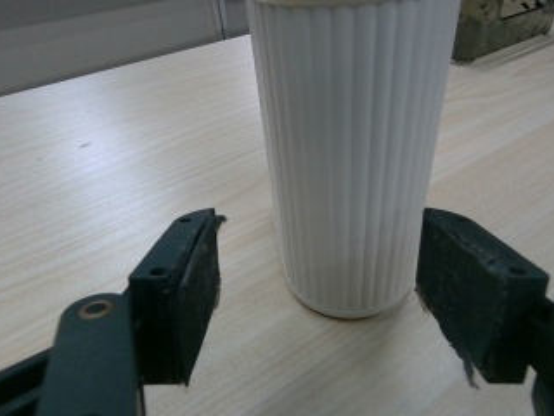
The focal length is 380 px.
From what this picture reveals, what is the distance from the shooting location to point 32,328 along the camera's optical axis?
0.16 metres

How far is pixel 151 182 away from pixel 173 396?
0.14 metres

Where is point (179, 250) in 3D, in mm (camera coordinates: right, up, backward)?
(-20, -9, -79)

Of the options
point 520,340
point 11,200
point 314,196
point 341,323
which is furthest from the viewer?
point 11,200

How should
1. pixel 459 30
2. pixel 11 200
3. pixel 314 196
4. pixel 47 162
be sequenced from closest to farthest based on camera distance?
1. pixel 314 196
2. pixel 11 200
3. pixel 47 162
4. pixel 459 30

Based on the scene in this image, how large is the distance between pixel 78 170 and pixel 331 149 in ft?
0.72

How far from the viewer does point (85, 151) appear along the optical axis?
287mm

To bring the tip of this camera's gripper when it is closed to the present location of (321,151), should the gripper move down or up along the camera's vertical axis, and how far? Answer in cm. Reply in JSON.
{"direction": "up", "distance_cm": 2.4}

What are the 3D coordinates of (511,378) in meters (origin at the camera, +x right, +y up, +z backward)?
(0.045, -0.033, -0.070)

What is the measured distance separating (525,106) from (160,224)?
10.92 inches

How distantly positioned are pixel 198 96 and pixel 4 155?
0.16 m

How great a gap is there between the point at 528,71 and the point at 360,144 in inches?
12.78

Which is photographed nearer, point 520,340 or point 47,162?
point 520,340

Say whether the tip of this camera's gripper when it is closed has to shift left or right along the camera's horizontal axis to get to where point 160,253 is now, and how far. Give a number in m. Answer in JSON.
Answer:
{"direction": "left", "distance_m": 0.037}

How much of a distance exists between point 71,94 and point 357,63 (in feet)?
1.25

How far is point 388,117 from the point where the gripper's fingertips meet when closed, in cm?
3.9

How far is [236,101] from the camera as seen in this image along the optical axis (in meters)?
0.34

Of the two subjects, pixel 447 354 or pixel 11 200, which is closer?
pixel 447 354

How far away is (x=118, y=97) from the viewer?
1.219ft

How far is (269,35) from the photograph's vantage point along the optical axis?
0.332ft

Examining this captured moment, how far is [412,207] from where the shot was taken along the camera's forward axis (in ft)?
0.36

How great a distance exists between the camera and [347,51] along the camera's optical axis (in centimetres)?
9.3

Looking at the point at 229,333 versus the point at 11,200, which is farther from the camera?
the point at 11,200

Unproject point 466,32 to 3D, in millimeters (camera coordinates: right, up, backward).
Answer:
(175, 162, -338)

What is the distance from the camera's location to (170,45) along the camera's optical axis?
1.56m

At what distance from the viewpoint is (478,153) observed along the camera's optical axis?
9.21 inches

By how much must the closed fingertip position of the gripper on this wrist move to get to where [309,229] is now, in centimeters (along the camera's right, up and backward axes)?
(-0.2, 0.0, -1.6)
